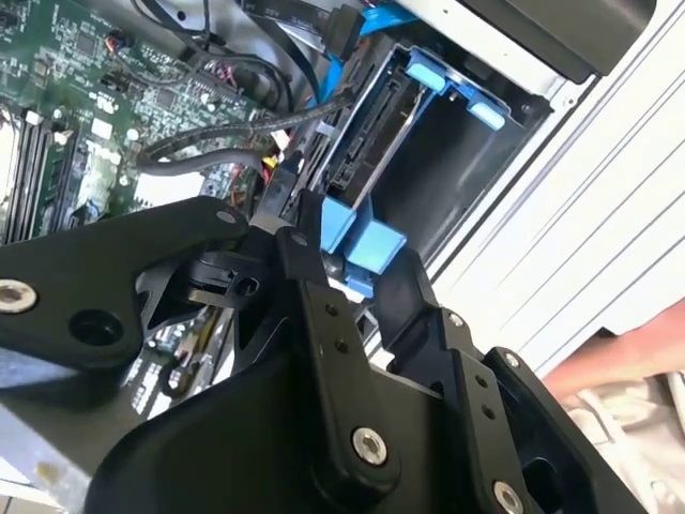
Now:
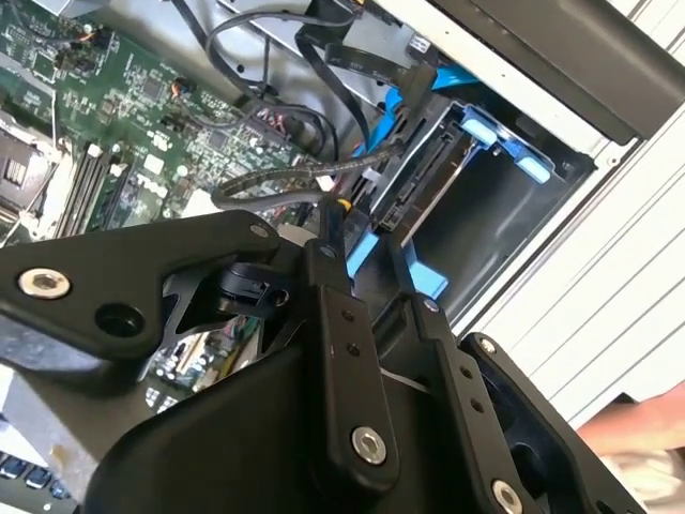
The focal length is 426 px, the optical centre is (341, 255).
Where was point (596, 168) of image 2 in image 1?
[553, 111]
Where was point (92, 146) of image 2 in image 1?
[30, 112]
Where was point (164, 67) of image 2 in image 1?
[95, 19]
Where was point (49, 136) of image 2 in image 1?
out of view
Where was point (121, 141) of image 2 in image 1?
[62, 106]
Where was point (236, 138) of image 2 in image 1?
[185, 95]
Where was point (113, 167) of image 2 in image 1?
[57, 135]
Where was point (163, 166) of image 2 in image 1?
[112, 130]
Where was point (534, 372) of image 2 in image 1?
[513, 315]
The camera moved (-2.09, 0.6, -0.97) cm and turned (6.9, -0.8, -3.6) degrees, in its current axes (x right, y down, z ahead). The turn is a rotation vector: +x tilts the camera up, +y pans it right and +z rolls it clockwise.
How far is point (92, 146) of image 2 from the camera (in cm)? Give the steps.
Same point in image 1: (30, 112)
Lens distortion: small
Without the rotation = (30, 112) rotated by (-6.9, 0.8, 3.6) degrees = (57, 150)
Parallax in x = 57 − 92 = -35 px
Pixels from centre = 57 − 341 = -284 px
Depth = (focal length × move right − pixels from centre × move ahead) / parallax = (426 × (-2.09) − (-284) × (-0.97)) / (-35) = (-890.34 − 275.48) / (-35) = -1165.82 / (-35) = 33.3 cm
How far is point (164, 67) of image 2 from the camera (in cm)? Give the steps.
Same point in image 1: (95, 19)
Lens distortion: small
Without the rotation = (95, 19) rotated by (-6.9, 0.8, 3.6) degrees = (129, 70)
Parallax in x = 129 − 164 = -35 px
Pixels from centre = 129 − 341 = -212 px
Depth = (focal length × move right − pixels from centre × move ahead) / parallax = (426 × (-2.09) − (-212) × (-0.97)) / (-35) = (-890.34 − 205.64) / (-35) = -1095.98 / (-35) = 31.3 cm
